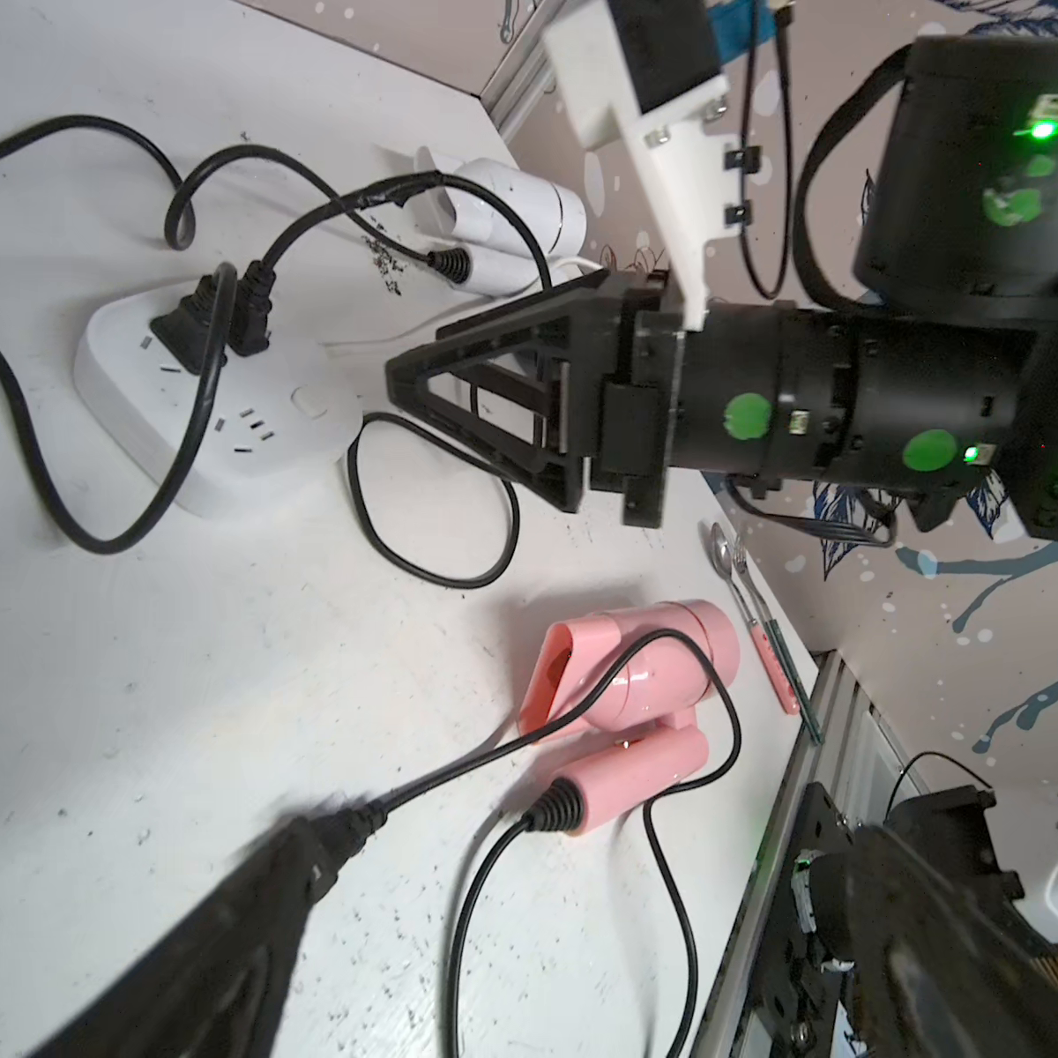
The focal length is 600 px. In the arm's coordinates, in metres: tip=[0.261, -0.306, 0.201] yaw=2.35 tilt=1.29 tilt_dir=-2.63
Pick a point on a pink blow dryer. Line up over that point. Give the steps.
Pink blow dryer: at (646, 707)
Going straight down, the gripper lands at: (200, 966)
Gap right in the picture ≈ 0.182 m
Gap up in the picture ≈ 0.125 m
Picture right, in the arm's axes = (cos(yaw), sin(yaw)) = (cos(2.35), sin(2.35)) = (-0.703, 0.711)
Picture up, in the arm's axes = (-sin(yaw), cos(yaw)) = (-0.711, -0.703)
Move = gap right × picture right + gap up × picture up = 0.182 × (-0.703, 0.711) + 0.125 × (-0.711, -0.703) = (-0.217, 0.042) m
Target = tip + move = (0.261, -0.306) + (-0.217, 0.042) = (0.044, -0.264) m
Distance to move = √((-0.217)² + 0.042²) = 0.221 m
Lined up before the move (within 0.02 m)? 0.221 ≥ 0.02, so no
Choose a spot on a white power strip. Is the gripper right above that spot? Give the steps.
White power strip: at (288, 409)
Going straight down, the gripper lands at: (200, 966)
Gap right in the picture ≈ -0.049 m, after correcting for the viewing angle (in raw pixels, the point is right of the landing spot)
Gap up in the picture ≈ 0.198 m
Picture right, in the arm's axes = (cos(yaw), sin(yaw)) = (cos(2.35), sin(2.35)) = (-0.703, 0.711)
Picture up, in the arm's axes = (-sin(yaw), cos(yaw)) = (-0.711, -0.703)
Move = gap right × picture right + gap up × picture up = -0.049 × (-0.703, 0.711) + 0.198 × (-0.711, -0.703) = (-0.106, -0.174) m
Target = tip + move = (0.261, -0.306) + (-0.106, -0.174) = (0.155, -0.480) m
Distance to move = √((-0.106)² + (-0.174)²) = 0.204 m
Lined up (within 0.02 m)? 0.204 ≥ 0.02, so no
